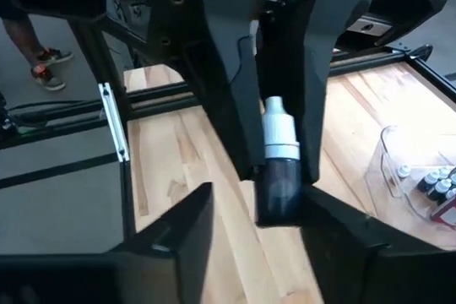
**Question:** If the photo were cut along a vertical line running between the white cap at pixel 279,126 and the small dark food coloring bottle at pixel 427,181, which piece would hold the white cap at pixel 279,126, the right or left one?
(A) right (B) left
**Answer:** B

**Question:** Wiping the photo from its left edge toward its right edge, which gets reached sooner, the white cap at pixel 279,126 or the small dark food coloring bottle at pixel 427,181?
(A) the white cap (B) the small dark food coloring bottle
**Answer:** A

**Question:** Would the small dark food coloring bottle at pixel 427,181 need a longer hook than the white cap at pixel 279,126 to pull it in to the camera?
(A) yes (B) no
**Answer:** A

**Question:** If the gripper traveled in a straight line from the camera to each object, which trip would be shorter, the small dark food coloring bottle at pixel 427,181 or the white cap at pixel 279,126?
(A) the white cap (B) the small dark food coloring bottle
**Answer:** A

